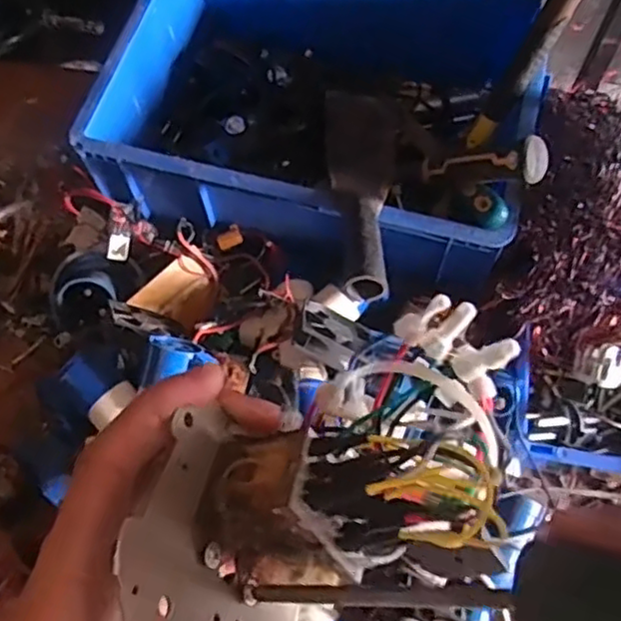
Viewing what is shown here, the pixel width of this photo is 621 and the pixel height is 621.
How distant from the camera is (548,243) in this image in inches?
26.13

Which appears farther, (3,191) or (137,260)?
(3,191)

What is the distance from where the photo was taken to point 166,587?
0.601 ft

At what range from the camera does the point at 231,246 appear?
2.594 feet

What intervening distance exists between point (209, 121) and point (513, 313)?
0.474m

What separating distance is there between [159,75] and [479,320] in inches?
19.86

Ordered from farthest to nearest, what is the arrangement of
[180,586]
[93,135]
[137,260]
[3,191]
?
1. [3,191]
2. [137,260]
3. [93,135]
4. [180,586]

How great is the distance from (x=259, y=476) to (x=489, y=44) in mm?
936

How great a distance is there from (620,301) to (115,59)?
0.618m

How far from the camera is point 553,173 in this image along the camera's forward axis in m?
0.674

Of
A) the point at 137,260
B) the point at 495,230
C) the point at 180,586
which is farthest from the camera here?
the point at 137,260

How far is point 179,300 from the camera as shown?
2.446ft

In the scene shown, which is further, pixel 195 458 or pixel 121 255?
pixel 121 255

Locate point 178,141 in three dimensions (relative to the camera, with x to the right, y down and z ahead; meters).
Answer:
(-0.183, -0.235, 0.907)

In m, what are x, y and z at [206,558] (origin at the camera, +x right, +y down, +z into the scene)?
(-0.031, 0.073, 0.197)

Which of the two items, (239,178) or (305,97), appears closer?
(239,178)

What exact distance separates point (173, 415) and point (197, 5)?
0.848 metres

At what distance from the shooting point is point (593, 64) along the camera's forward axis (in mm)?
966

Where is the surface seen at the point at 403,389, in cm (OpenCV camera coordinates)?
(2.9, 2.5, 21.0)

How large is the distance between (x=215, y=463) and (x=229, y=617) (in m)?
0.045

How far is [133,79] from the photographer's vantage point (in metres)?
0.768

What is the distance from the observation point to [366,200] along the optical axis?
2.132 ft

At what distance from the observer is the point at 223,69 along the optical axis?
3.098 ft
